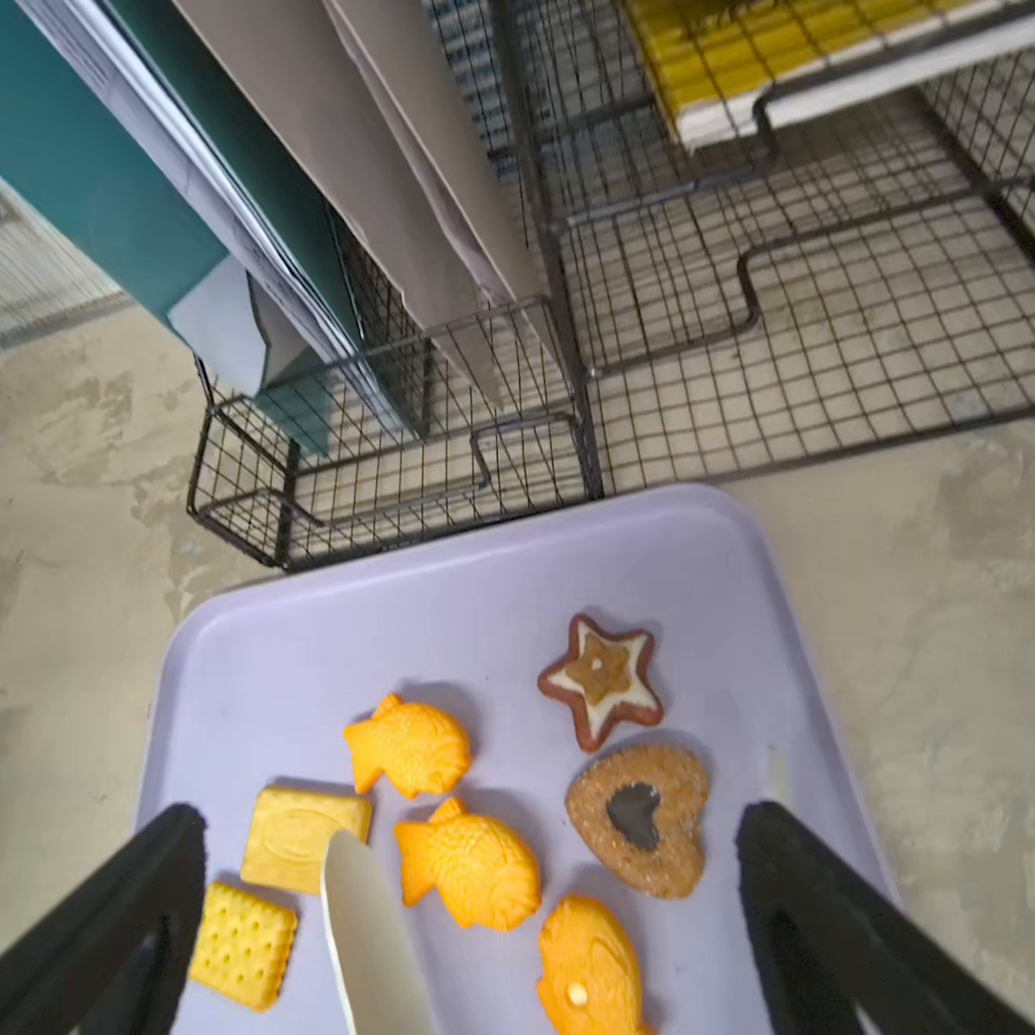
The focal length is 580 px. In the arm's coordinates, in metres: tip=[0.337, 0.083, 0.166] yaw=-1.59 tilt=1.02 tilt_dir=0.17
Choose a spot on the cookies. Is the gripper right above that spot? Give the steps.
Cookies: at (467, 864)
Going straight down, the gripper lands at: (598, 866)
Error right in the picture: about -0.048 m
Error up in the picture: about 0.000 m
Picture right, in the arm's axes = (cos(yaw), sin(yaw)) = (cos(-1.59), sin(-1.59)) = (-0.019, -1.000)
Picture up, in the arm's axes = (-sin(yaw), cos(yaw)) = (1.000, -0.019)
Move = error right * picture right + error up * picture up = -0.048 * (-0.019, -1.000) + 0.000 * (1.000, -0.019) = (0.001, 0.048) m
Target = tip + move = (0.337, 0.083) + (0.001, 0.048) = (0.338, 0.131) m
Distance to move = sqrt(0.001^2 + 0.048^2) = 0.048 m
Lined up (within 0.02 m)? 0.048 >= 0.02, so no
